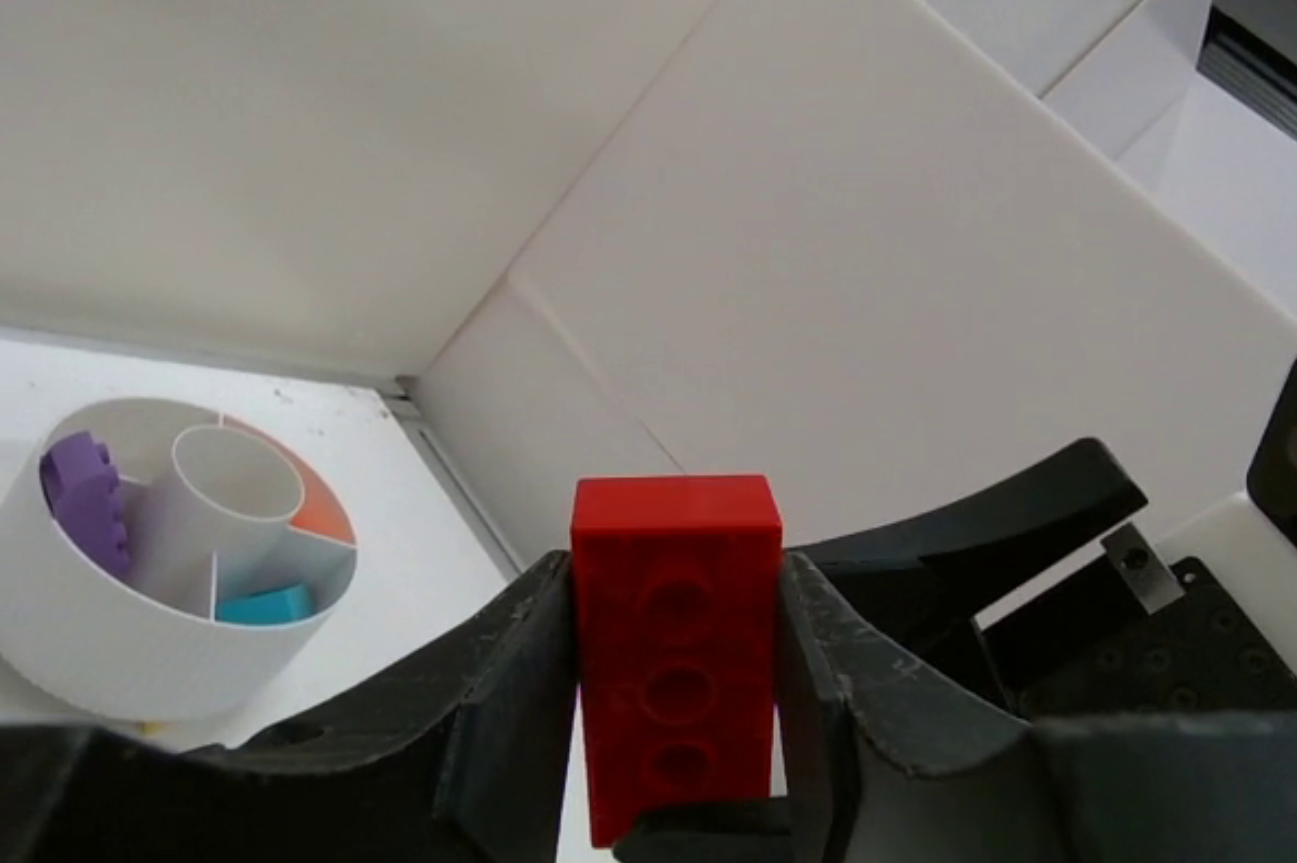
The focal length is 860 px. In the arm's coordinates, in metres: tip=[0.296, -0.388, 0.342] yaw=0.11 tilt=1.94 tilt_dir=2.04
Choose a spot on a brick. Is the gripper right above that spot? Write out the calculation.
Brick: pixel (675, 649)
Spot straight below the gripper: (673, 570)
Error right in the picture: about 0.003 m
Error up in the picture: about -0.017 m
Picture right, in the arm's axes = (cos(yaw), sin(yaw)) = (cos(0.11), sin(0.11)) = (0.994, 0.110)
Picture up, in the arm's axes = (-sin(yaw), cos(yaw)) = (-0.110, 0.994)
Move = error right * picture right + error up * picture up = 0.003 * (0.994, 0.110) + (-0.017) * (-0.110, 0.994) = (0.005, -0.017) m
Goal = tip + move = (0.296, -0.388) + (0.005, -0.017) = (0.301, -0.405) m
Distance to move = sqrt(0.005^2 + (-0.017)^2) = 0.018 m
Lined up (within 0.02 m)? 0.018 < 0.02, so yes
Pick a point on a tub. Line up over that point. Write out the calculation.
Tub: pixel (132, 664)
Spot straight below the gripper: (673, 570)
Error right in the picture: about -0.089 m
Error up in the picture: about 0.177 m (measured parallel to the ground, though from here the point appears below the landing spot)
Picture right, in the arm's axes = (cos(yaw), sin(yaw)) = (cos(0.11), sin(0.11)) = (0.994, 0.110)
Picture up, in the arm's axes = (-sin(yaw), cos(yaw)) = (-0.110, 0.994)
Move = error right * picture right + error up * picture up = -0.089 * (0.994, 0.110) + 0.177 * (-0.110, 0.994) = (-0.108, 0.166) m
Goal = tip + move = (0.296, -0.388) + (-0.108, 0.166) = (0.188, -0.222) m
Distance to move = sqrt((-0.108)^2 + 0.166^2) = 0.198 m
Lined up before moving (within 0.02 m)? 0.198 >= 0.02, so no
